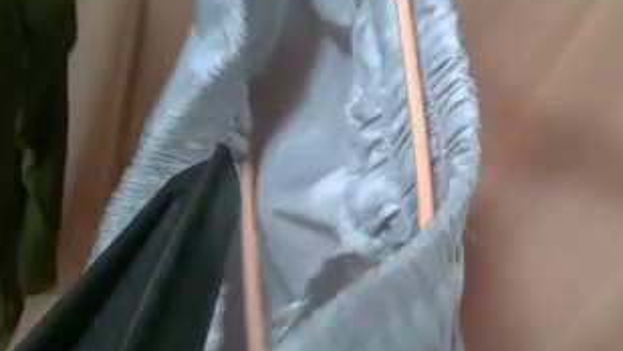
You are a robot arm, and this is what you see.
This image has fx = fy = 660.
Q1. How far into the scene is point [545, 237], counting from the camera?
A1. Approximately 47.5 cm.

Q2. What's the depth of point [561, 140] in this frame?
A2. Approximately 42.6 cm.

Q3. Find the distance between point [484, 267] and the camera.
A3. Approximately 51.8 cm.

